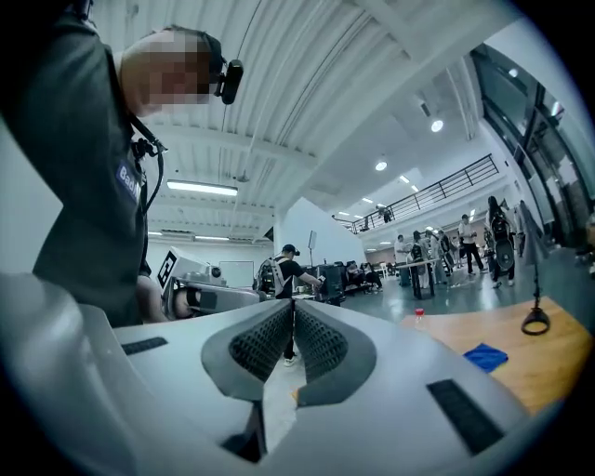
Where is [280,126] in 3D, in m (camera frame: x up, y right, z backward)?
(1.383, -0.200, -1.517)

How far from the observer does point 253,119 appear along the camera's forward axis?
4.479ft

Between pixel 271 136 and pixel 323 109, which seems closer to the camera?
pixel 323 109

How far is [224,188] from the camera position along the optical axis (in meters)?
2.07

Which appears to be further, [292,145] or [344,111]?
[292,145]

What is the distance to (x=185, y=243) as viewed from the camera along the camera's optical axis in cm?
404.1

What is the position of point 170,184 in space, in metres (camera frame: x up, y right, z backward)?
(0.815, -1.988, -1.717)

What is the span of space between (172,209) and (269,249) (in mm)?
3423

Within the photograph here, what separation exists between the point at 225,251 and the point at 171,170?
3202 mm

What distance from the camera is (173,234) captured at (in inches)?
152.80

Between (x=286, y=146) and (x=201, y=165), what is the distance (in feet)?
4.74

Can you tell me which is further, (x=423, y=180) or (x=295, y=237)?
(x=423, y=180)

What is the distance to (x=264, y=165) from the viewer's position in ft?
7.18

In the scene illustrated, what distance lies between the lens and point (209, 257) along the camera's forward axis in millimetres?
4283

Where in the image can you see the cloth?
[486, 358]

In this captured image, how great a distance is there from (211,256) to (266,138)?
4123 mm

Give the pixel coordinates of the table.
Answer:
[545, 367]

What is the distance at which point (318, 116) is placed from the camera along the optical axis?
1403mm

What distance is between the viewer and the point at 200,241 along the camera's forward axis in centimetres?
425.8
